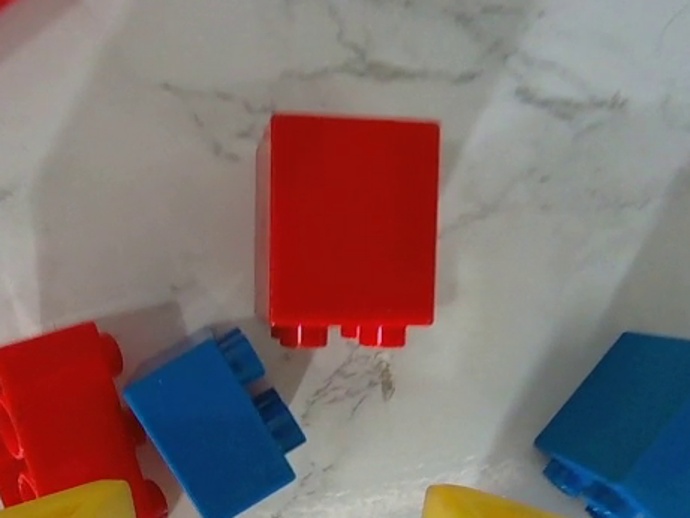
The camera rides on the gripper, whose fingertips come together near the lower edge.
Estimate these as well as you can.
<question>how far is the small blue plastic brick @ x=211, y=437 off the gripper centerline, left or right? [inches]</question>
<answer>Left by 0.5 inches.</answer>
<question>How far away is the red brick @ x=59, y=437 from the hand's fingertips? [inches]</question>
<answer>1.6 inches.</answer>
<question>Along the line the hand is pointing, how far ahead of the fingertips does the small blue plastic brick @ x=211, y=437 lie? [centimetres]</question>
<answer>1.5 centimetres.</answer>
